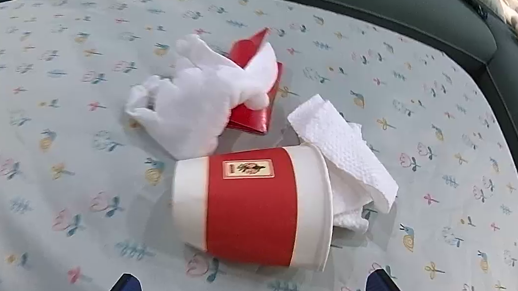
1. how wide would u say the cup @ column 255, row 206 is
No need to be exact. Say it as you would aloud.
three inches
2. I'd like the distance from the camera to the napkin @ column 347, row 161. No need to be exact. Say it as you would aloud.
seven inches
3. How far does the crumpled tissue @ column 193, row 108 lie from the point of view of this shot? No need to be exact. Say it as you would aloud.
seven inches
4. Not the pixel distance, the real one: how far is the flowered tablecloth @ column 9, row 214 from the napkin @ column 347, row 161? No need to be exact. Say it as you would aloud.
ten inches
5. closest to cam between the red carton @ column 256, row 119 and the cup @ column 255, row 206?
the cup
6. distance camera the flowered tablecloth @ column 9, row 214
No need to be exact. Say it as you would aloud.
six inches
